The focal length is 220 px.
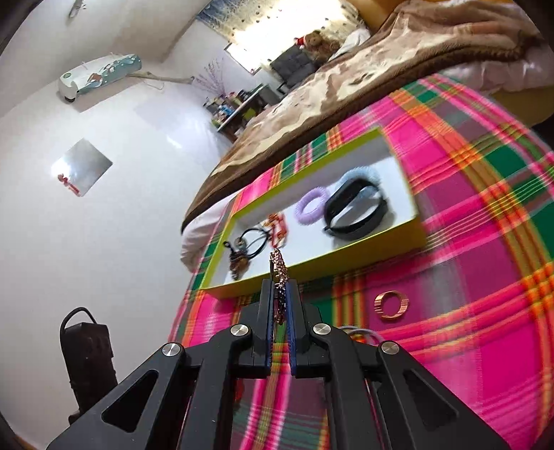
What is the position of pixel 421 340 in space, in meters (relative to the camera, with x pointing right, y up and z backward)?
(0.088, -0.069, -0.099)

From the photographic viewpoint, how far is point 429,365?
84 mm

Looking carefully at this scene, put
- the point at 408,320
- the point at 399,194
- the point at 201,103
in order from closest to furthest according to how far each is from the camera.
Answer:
1. the point at 408,320
2. the point at 399,194
3. the point at 201,103

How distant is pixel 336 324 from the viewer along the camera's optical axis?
0.498 ft

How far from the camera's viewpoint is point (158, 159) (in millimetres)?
1673

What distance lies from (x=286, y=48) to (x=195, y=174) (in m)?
1.793

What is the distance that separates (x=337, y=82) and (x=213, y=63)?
2.147 metres

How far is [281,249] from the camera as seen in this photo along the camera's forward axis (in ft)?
0.867

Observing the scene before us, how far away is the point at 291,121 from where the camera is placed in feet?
2.924

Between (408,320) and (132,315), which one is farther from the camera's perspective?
(132,315)

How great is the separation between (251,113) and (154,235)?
1817 millimetres

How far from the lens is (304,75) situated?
76.72 inches

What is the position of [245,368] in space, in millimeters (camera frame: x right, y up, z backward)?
(-11, -49, -63)

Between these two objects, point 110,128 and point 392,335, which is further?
point 110,128

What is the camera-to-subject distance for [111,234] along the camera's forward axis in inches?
46.15

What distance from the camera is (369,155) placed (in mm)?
237

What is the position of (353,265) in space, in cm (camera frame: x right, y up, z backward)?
(6.1, -3.2, -16.6)

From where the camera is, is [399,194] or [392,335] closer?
[392,335]

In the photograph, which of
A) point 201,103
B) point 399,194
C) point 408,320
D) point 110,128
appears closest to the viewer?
point 408,320

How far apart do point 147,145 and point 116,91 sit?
2.677 feet

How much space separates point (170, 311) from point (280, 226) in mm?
1388

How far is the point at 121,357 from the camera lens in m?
0.904

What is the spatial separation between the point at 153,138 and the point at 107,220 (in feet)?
3.027
